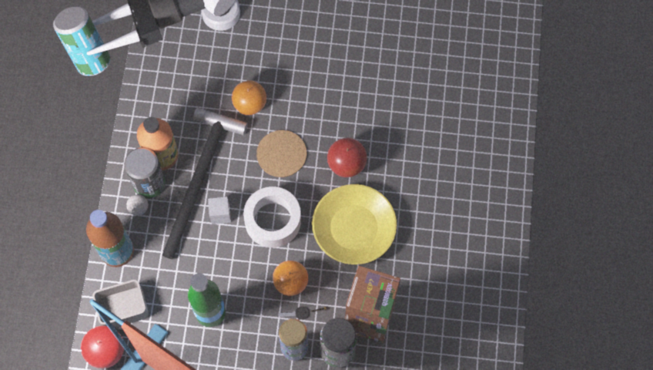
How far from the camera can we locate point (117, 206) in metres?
2.381

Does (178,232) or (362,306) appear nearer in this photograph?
(362,306)

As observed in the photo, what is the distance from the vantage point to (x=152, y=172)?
2278mm

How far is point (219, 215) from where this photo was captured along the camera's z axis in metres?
2.320

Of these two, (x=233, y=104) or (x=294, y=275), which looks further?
(x=233, y=104)

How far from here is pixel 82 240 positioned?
3142mm

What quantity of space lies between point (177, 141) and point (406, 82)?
497mm

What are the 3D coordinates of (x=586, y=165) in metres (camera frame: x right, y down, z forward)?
(0.715, -0.054, 3.221)

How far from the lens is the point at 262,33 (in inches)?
99.09

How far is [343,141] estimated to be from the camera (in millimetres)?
2358

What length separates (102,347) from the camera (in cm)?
220.6

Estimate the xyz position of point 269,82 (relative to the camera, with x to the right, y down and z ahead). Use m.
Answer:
(-0.121, -0.216, 2.477)

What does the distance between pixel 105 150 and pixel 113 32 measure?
364mm

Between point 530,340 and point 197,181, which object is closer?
point 197,181

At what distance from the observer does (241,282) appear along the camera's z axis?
7.633 feet

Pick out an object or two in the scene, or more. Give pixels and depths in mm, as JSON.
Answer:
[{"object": "block", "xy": [219, 210], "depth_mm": 2322}, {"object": "box", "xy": [371, 303], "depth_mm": 2102}]

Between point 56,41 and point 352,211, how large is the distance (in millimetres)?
1357

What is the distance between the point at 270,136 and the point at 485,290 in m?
0.541
